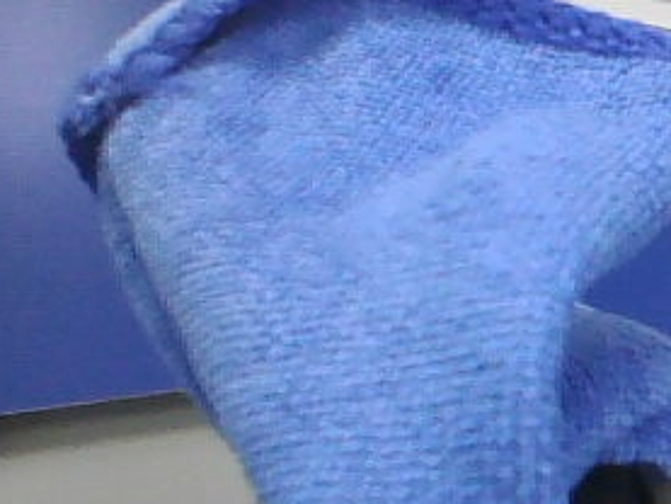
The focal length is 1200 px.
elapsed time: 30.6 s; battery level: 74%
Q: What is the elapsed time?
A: 30.6 s
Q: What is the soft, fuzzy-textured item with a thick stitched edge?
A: A blue cloth
Q: Is the blue cloth at pixel (405,318) nearer than 6.2 cm to the camera or not? Return a boolean.
A: False
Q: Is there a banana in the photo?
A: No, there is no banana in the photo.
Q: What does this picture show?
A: A close-up of a blue, textured cloth hanging in folds in front of a darker blue surface, with a pale grey area below.
